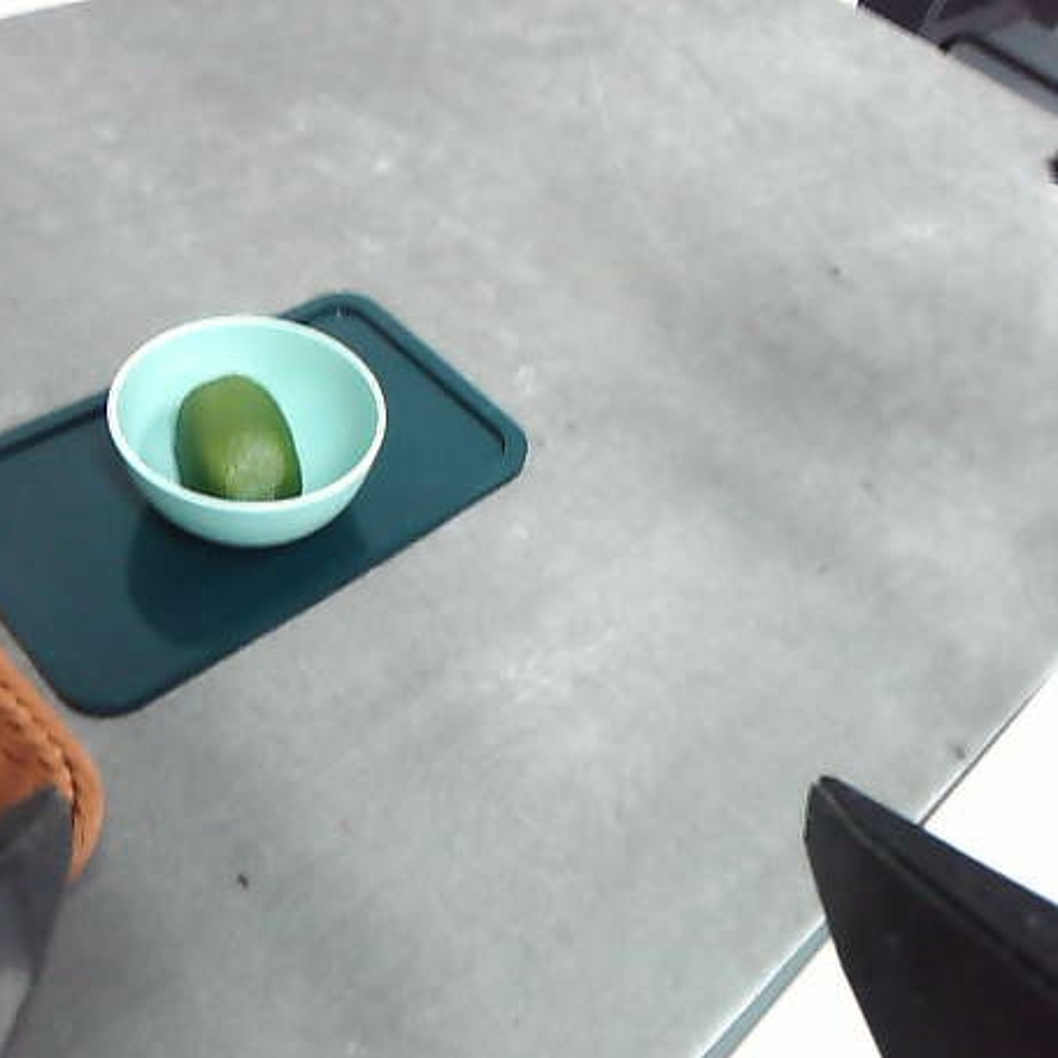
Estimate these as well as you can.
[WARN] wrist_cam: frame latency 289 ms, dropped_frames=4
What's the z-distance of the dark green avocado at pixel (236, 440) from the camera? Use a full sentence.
The dark green avocado at pixel (236, 440) lies at roughly 46.6 cm from the camera.
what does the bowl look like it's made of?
The bowl looks like it's made of smooth plastic.
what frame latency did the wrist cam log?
289 ms
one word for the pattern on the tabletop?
Mottled
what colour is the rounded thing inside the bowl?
The rounded thing in the bowl is green.
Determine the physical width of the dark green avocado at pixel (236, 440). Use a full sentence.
The estimated width of the dark green avocado at pixel (236, 440) is 5.3 cm.
